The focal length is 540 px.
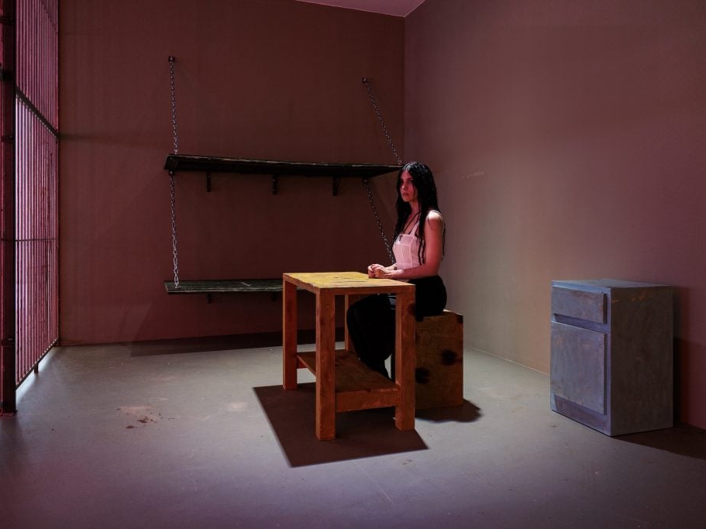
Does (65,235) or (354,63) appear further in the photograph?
(354,63)

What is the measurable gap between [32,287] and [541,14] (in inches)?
171

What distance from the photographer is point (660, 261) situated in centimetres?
306

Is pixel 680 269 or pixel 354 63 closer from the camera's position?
pixel 680 269

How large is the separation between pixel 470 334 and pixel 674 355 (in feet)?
7.32

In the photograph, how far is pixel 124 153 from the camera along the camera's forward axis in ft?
17.3

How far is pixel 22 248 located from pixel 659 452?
4080mm

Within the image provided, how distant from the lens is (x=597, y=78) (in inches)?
139

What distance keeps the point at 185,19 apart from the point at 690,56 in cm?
451

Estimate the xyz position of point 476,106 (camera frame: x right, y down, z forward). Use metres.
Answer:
(1.13, -1.44, 4.89)

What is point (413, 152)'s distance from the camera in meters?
6.09

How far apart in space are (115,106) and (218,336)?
8.02 ft

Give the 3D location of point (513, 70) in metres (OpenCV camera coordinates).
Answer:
(1.32, -1.60, 4.40)

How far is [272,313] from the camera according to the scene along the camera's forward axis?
228 inches

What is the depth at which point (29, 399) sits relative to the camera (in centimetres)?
342

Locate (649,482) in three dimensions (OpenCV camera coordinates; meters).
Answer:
(1.24, 0.92, 2.23)

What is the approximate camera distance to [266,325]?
5773mm

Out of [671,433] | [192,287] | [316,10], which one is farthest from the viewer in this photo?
[316,10]

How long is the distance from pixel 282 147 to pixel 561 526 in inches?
185

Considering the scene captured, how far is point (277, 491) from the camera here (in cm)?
218

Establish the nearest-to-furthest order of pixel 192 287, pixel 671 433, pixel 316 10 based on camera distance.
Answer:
pixel 671 433
pixel 192 287
pixel 316 10

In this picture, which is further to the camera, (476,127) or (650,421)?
(476,127)

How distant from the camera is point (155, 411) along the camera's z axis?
3206 mm
